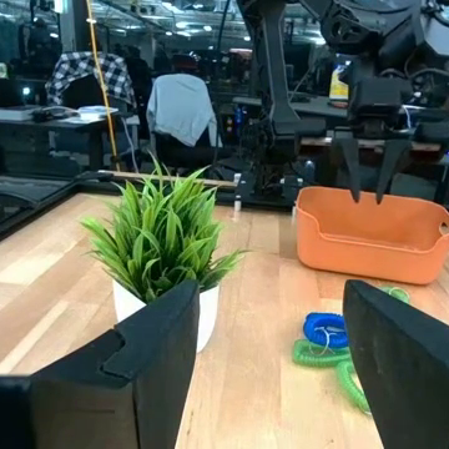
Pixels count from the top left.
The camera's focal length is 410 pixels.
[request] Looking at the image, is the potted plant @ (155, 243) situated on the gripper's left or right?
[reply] Left.
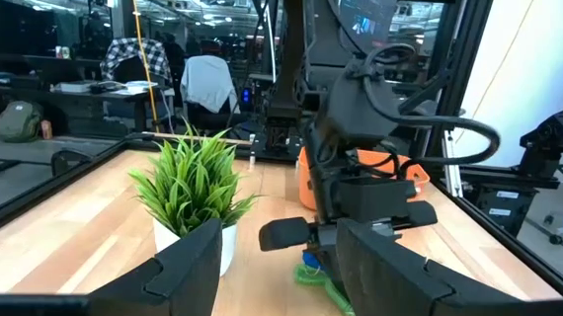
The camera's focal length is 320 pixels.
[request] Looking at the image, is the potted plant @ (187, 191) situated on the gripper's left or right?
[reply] Left.
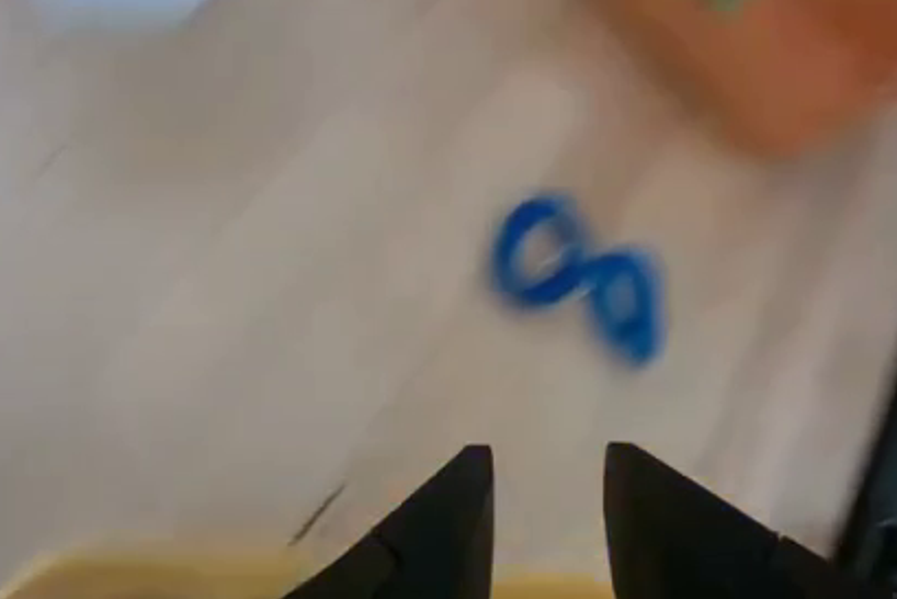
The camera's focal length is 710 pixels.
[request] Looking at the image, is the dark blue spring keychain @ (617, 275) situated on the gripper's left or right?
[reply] Right.
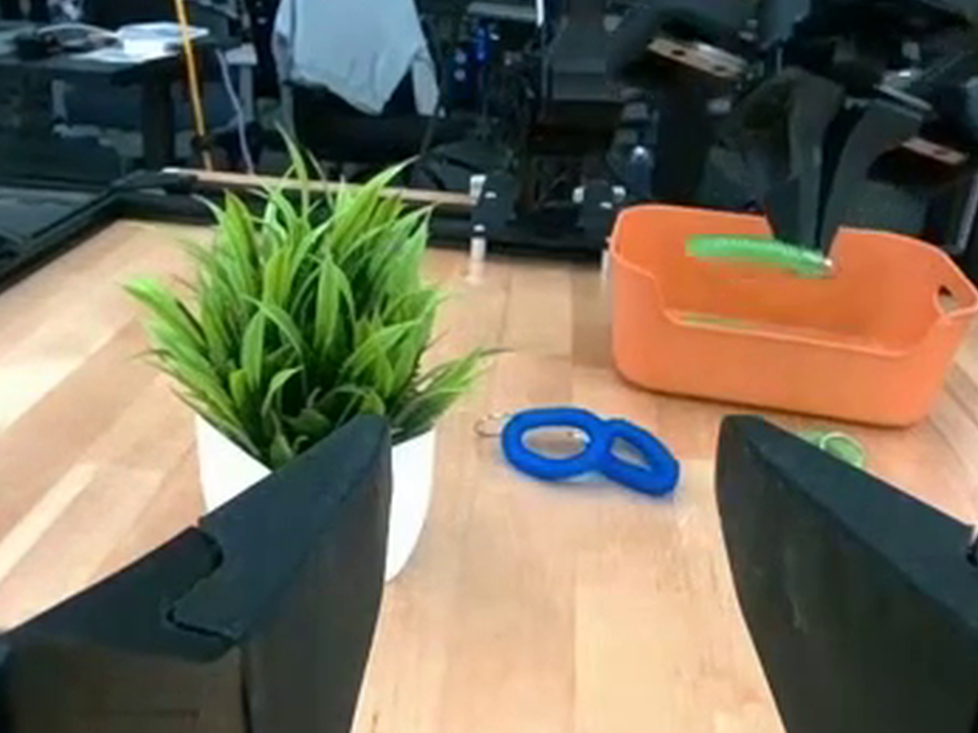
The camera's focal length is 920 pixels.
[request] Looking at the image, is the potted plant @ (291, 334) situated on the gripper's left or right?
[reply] Left.
